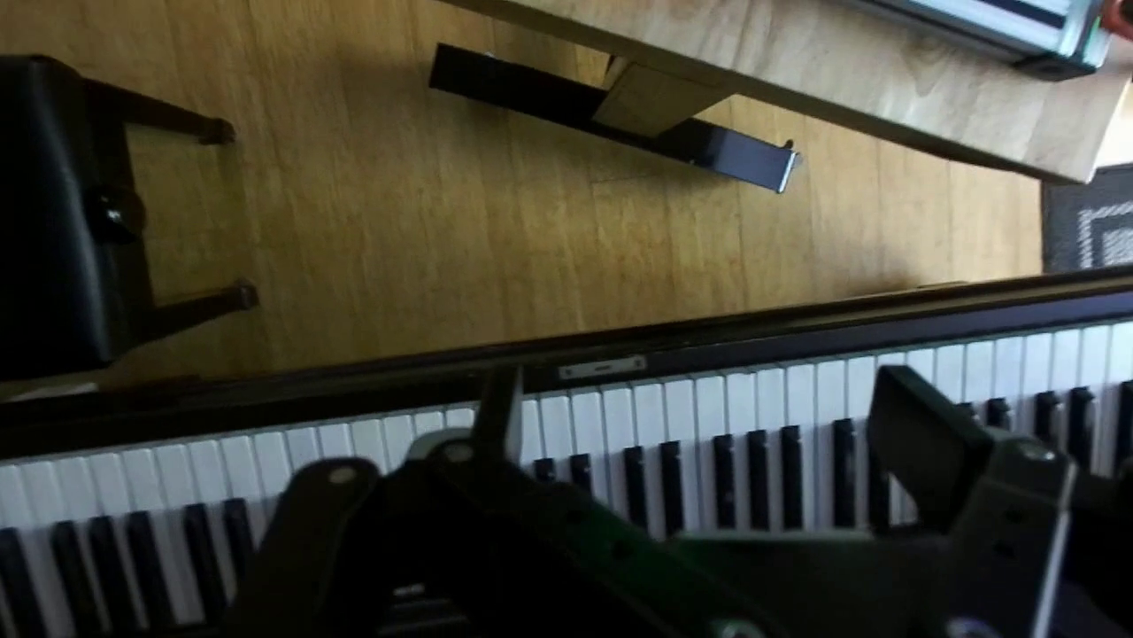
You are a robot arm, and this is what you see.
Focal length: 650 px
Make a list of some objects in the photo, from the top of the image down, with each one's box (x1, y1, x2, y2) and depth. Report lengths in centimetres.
black piano bench: [0, 56, 258, 380]; 71.5 cm
dark gray rug: [1042, 164, 1133, 273]; 125.3 cm
silver electronic keyboard: [0, 268, 1133, 637]; 48.4 cm

